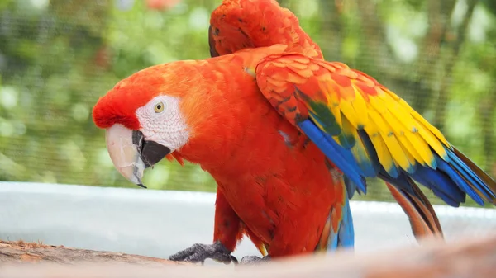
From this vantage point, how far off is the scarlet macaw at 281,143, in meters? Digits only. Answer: 0.930
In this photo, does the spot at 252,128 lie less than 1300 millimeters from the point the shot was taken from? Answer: Yes.
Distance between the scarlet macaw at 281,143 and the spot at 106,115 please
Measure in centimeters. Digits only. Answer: 18.7
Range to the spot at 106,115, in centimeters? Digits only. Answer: 89.2
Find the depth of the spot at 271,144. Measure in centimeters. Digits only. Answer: 92.3
